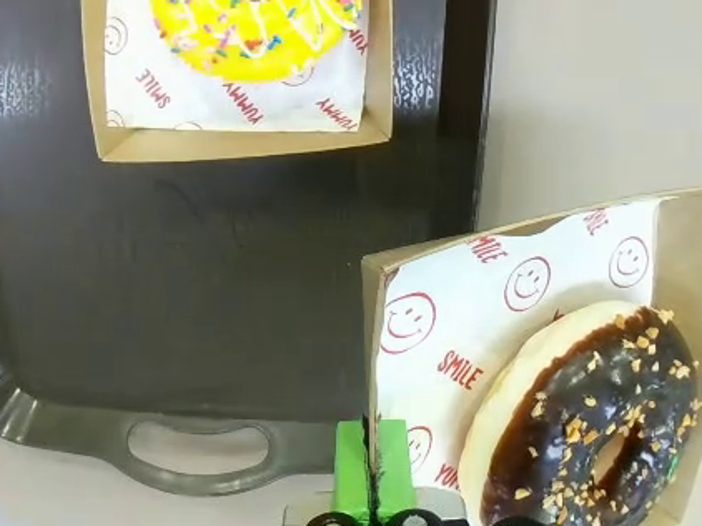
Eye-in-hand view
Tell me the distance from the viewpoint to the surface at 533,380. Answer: About 151 millimetres
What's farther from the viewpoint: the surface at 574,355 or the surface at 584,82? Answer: The surface at 584,82
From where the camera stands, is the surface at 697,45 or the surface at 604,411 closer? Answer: The surface at 604,411
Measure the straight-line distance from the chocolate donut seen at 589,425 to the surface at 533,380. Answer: About 23 millimetres
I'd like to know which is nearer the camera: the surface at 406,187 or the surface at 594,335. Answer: The surface at 594,335
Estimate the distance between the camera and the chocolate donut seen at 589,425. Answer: About 153 millimetres
